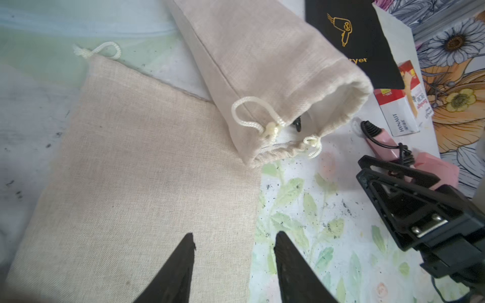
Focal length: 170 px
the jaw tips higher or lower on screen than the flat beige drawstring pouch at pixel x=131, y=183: lower
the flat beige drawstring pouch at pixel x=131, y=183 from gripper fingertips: 12.9 cm
